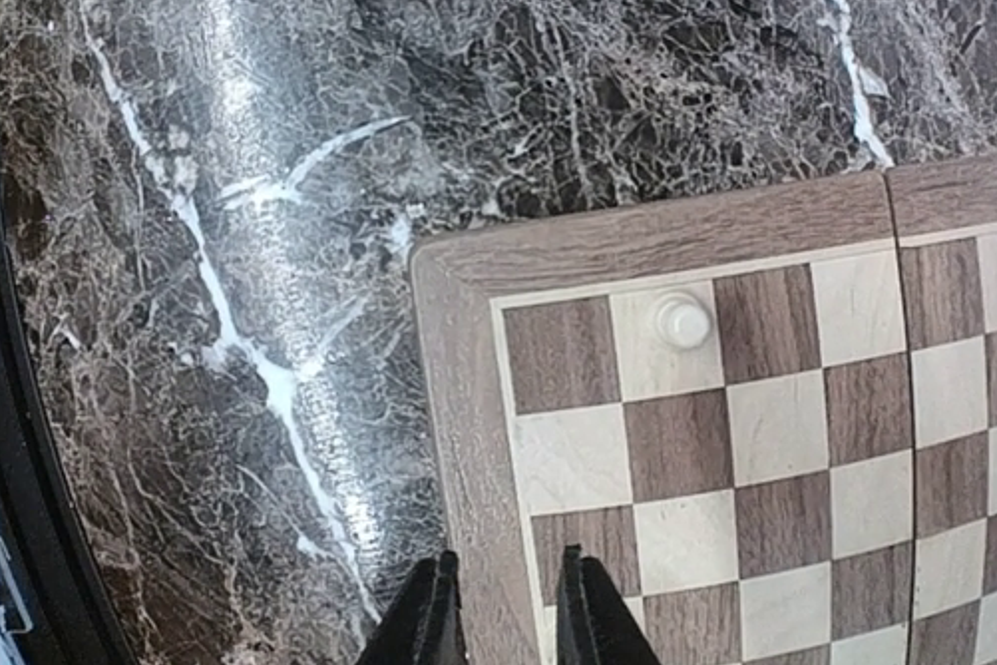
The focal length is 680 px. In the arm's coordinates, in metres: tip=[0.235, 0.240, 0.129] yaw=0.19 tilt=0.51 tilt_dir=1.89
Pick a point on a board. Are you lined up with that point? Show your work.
Board: at (464, 419)
Spot straight below the gripper: (532, 443)
Gap right in the image ≈ -0.019 m
Gap up in the image ≈ 0.007 m
Image right, in the arm's axes = (cos(yaw), sin(yaw)) = (cos(0.19), sin(0.19)) = (0.982, 0.189)
Image up, in the arm's axes = (-sin(yaw), cos(yaw)) = (-0.189, 0.982)
Move = gap right × image right + gap up × image up = -0.019 × (0.982, 0.189) + 0.007 × (-0.189, 0.982) = (-0.020, 0.003) m
Target = tip + move = (0.235, 0.240) + (-0.020, 0.003) = (0.215, 0.243) m
Distance to move = √((-0.020)² + 0.003²) = 0.02022 m
Lined up (within 0.02 m)? 0.02022 ≥ 0.02, so no
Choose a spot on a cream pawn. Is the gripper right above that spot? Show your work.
Cream pawn: at (683, 319)
Spot straight below the gripper: (532, 443)
Gap right in the image ≈ 0.042 m
Gap up in the image ≈ 0.035 m
Image right, in the arm's axes = (cos(yaw), sin(yaw)) = (cos(0.19), sin(0.19)) = (0.982, 0.189)
Image up, in the arm's axes = (-sin(yaw), cos(yaw)) = (-0.189, 0.982)
Move = gap right × image right + gap up × image up = 0.042 × (0.982, 0.189) + 0.035 × (-0.189, 0.982) = (0.035, 0.042) m
Target = tip + move = (0.235, 0.240) + (0.035, 0.042) = (0.270, 0.282) m
Distance to move = √(0.035² + 0.042²) = 0.055 m
Lined up (within 0.02 m)? 0.055 ≥ 0.02, so no
